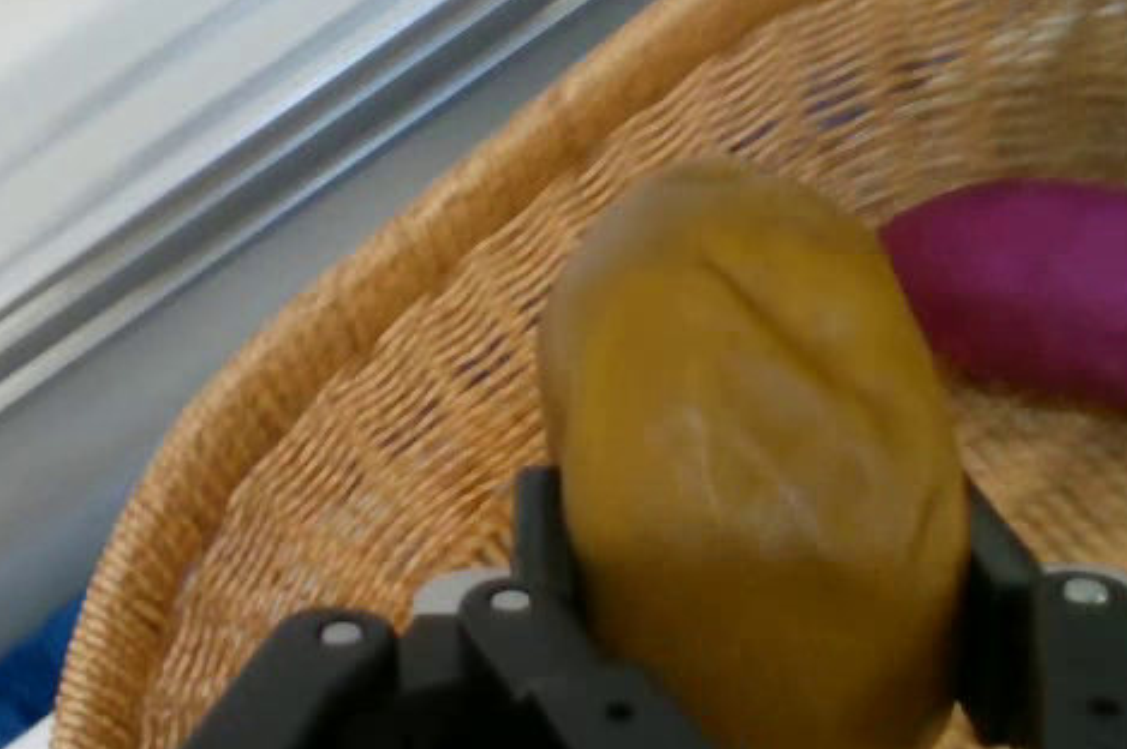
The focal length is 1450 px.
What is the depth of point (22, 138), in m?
0.469
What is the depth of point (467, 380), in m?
0.352
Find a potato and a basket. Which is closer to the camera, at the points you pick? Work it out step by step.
Potato: pixel (760, 462), depth ≈ 14.7 cm
Basket: pixel (328, 438), depth ≈ 33.7 cm
Compare the depths: 14.7 < 33.7
Closer to the camera: potato
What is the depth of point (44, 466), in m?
0.562
